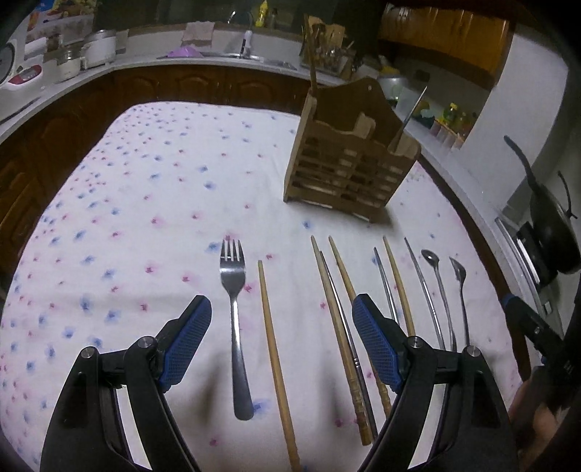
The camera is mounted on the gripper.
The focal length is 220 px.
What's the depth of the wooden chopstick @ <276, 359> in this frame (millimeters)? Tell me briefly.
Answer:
Depth: 167 millimetres.
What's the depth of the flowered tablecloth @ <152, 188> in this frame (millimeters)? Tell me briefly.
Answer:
Depth: 250 millimetres.
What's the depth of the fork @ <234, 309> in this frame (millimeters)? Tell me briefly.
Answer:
Depth: 186 millimetres.
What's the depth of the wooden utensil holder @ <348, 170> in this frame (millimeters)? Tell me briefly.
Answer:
Depth: 253 millimetres.
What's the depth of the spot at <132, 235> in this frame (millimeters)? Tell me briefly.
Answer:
Depth: 202 millimetres.
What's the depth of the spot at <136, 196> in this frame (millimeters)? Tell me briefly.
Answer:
Depth: 236 millimetres.
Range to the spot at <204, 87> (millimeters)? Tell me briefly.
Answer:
Depth: 964 millimetres.
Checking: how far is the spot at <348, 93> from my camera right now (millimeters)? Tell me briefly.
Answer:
233 millimetres, roughly.
